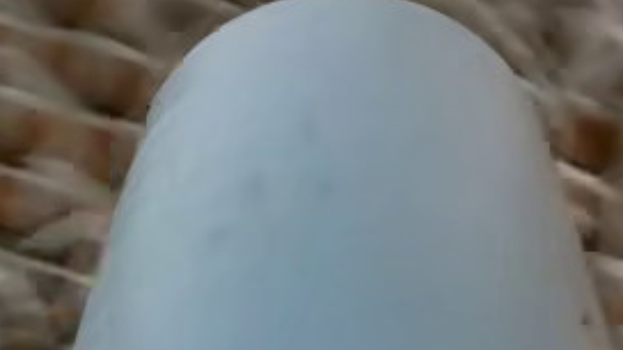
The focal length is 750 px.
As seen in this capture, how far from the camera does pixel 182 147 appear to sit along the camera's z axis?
0.091 metres

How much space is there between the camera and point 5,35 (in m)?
0.387

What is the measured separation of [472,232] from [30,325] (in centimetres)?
31.0

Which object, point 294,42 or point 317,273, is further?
point 294,42

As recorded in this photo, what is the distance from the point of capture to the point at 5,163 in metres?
0.372

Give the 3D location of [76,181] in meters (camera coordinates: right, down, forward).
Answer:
(-0.114, 0.003, 0.363)

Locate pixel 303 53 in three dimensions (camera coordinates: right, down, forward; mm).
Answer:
(-1, -15, 95)

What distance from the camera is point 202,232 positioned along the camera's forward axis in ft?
0.260

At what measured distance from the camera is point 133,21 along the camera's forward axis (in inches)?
14.97

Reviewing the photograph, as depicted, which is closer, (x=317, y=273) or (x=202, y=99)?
(x=317, y=273)

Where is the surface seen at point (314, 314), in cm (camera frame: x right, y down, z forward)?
(0.0, 1.3, 6.9)

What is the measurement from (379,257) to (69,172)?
0.318 metres

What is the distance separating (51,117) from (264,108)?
312mm

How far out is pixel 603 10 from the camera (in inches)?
13.86

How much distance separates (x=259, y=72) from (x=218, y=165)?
0.052 ft

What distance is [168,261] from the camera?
0.259ft

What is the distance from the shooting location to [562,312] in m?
0.079

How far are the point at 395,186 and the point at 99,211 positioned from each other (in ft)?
0.978

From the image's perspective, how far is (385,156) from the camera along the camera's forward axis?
3.25 inches
